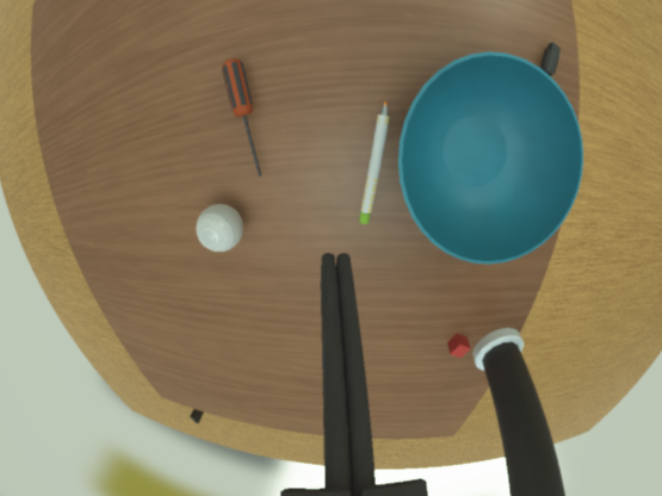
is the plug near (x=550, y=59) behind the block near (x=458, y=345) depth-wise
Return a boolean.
false
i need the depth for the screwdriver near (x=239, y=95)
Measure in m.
roughly 0.235 m
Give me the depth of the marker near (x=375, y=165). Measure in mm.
roughly 267 mm
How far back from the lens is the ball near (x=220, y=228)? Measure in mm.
roughly 278 mm
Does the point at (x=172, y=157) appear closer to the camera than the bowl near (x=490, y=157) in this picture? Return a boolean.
false
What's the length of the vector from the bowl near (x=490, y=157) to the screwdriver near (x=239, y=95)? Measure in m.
roughly 0.271 m
